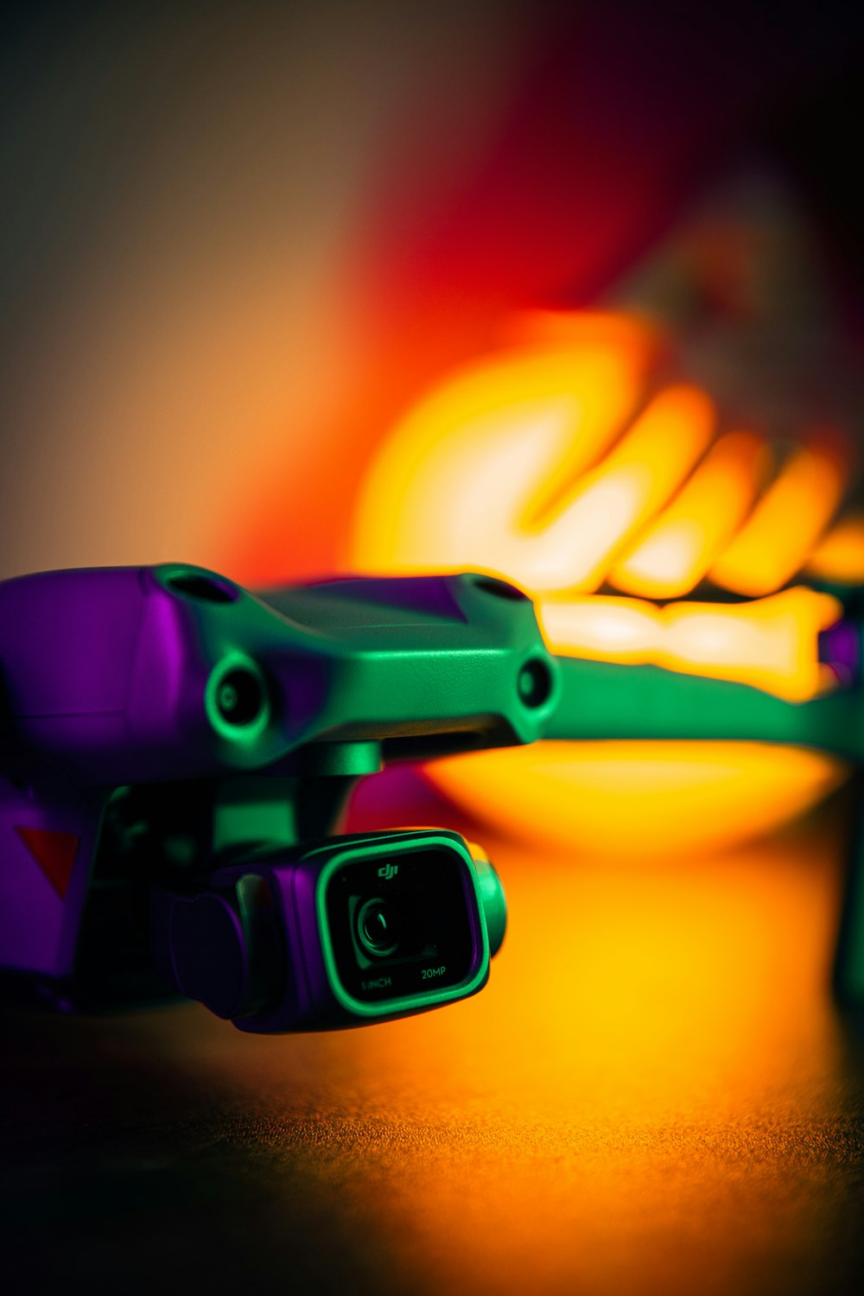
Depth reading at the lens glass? 28.7 cm
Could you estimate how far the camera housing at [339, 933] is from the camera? 27.6 cm
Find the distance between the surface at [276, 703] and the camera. 28.1 cm
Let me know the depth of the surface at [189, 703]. 26.9 cm
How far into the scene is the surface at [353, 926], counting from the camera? 27.8 cm
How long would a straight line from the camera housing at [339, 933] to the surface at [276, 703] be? 3.6 cm
